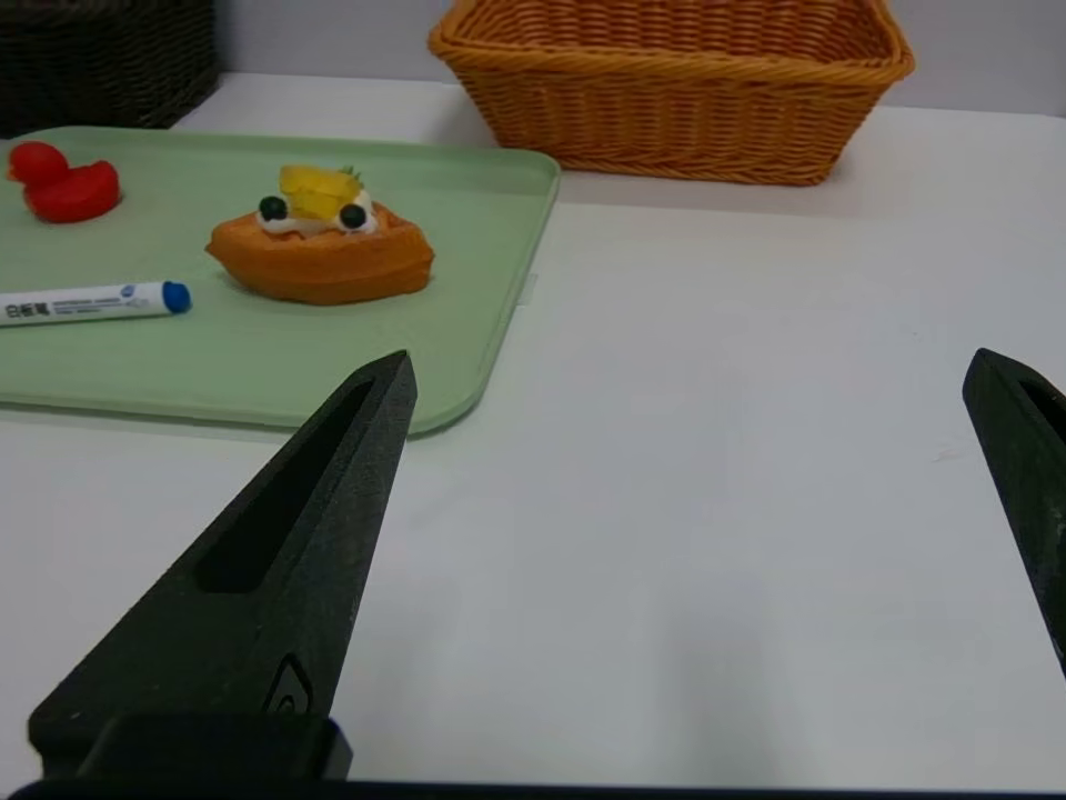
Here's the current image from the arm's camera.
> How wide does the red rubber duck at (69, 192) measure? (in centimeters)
To fit around the red rubber duck at (69, 192), the fingers should spread 3.5 cm.
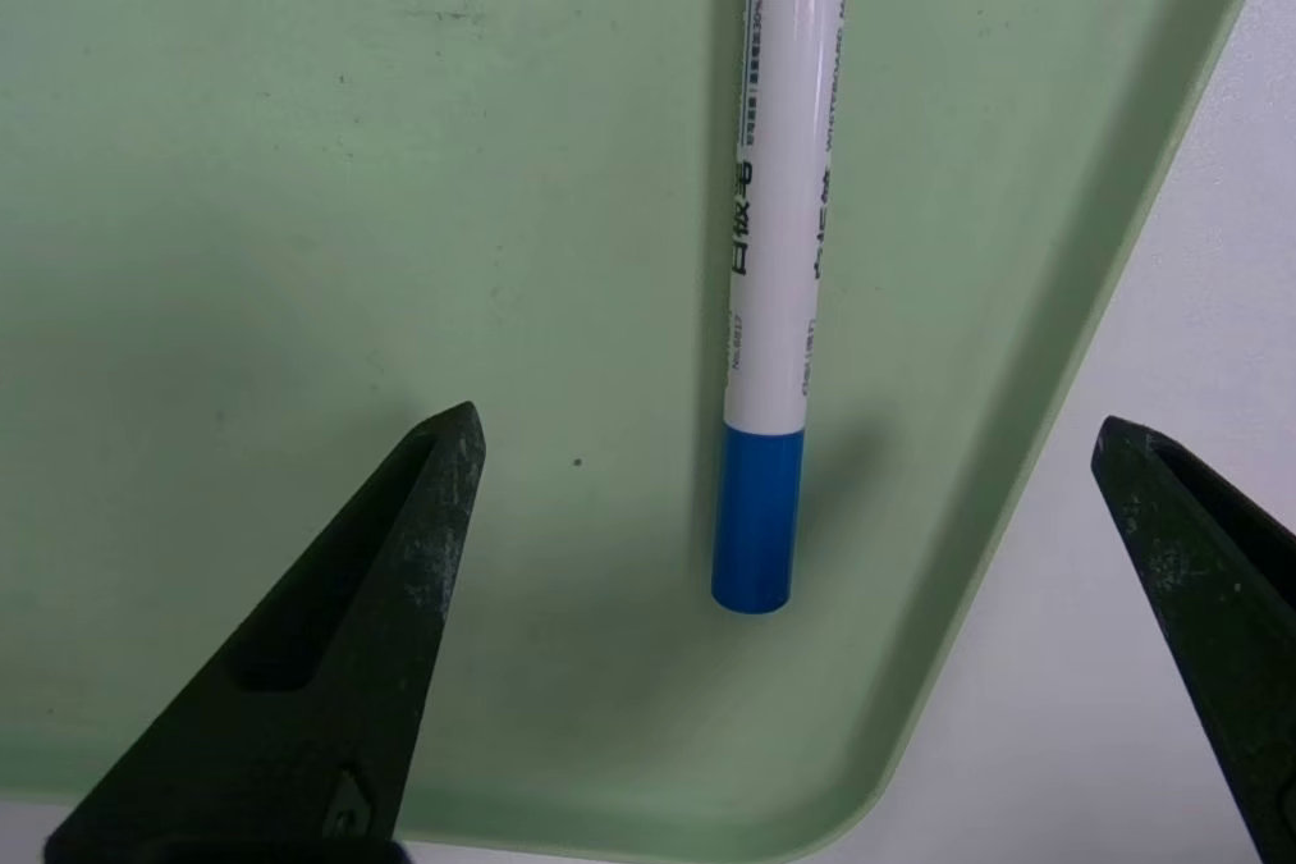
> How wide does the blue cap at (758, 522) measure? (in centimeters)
To fit around the blue cap at (758, 522), the fingers should spread 1.5 cm.
